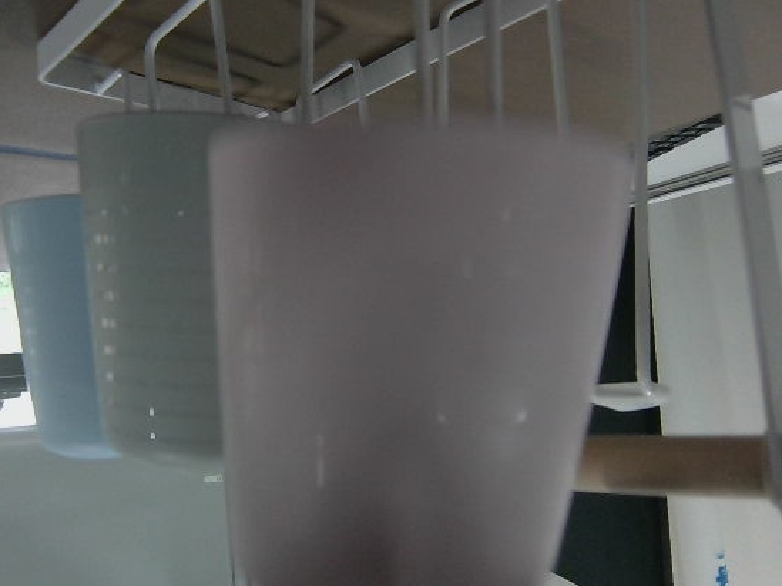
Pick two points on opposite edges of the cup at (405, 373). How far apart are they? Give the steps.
Real span ≈ 6.9 cm
Endpoints: (219, 377), (596, 369)
Span in pixels = sqrt((596 - 219)^2 + (377 - 369)^2) = 377 px
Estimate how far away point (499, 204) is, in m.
0.100
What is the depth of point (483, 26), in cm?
26.4
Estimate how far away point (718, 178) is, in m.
0.945
